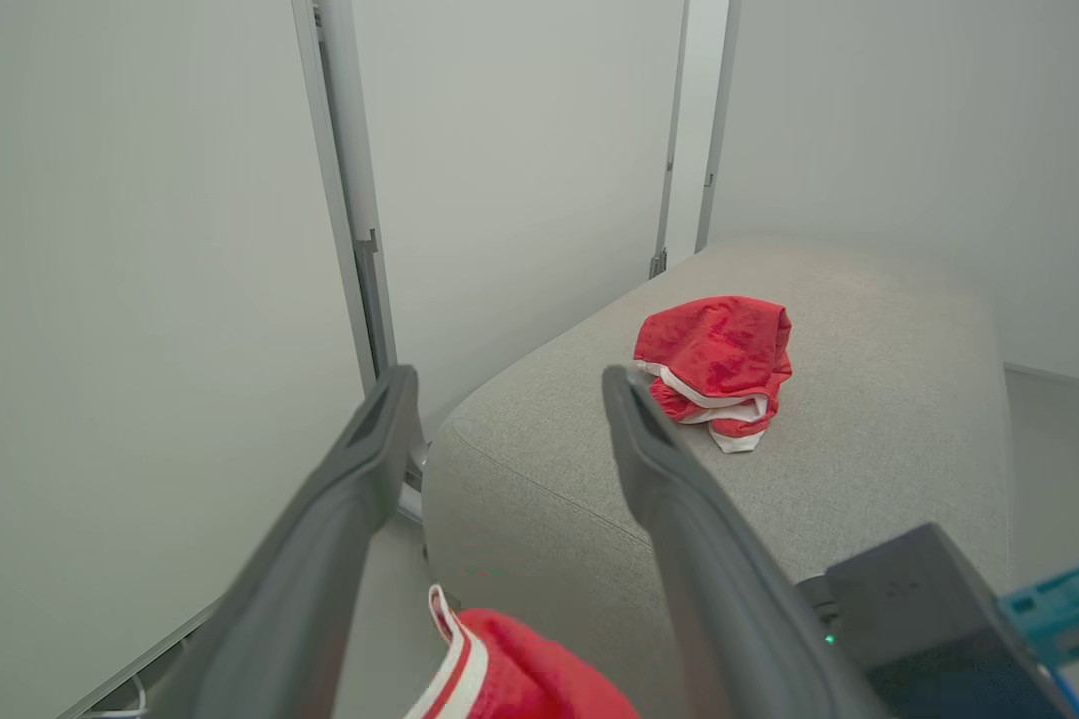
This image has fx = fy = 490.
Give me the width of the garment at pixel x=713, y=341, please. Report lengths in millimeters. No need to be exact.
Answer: Approximately 141 millimetres
